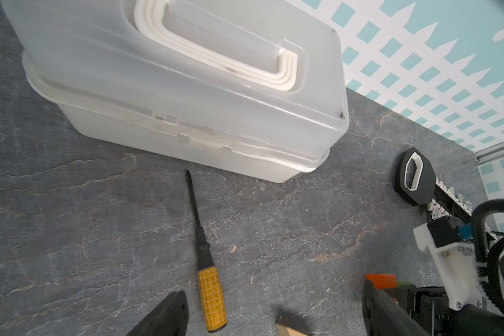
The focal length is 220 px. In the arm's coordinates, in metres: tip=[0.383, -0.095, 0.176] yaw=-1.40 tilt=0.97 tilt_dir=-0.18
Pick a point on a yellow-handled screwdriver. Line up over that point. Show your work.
Yellow-handled screwdriver: at (210, 297)
Where the gripper would land: (208, 296)
Error right in the image: about 0.003 m
Error up in the image: about -0.001 m
Image right, in the arm's axes = (cos(yaw), sin(yaw)) = (cos(-1.40), sin(-1.40)) = (0.170, -0.985)
Image up, in the arm's axes = (-sin(yaw), cos(yaw)) = (0.985, 0.170)
Move = error right * image right + error up * image up = 0.003 * (0.170, -0.985) + (-0.001) * (0.985, 0.170) = (0.000, -0.003) m
Goal = tip + move = (0.383, -0.095) + (0.000, -0.003) = (0.383, -0.098) m
Distance to move = sqrt(0.000^2 + (-0.003)^2) = 0.003 m
Already lined up (within 0.02 m)? 0.003 < 0.02, so yes
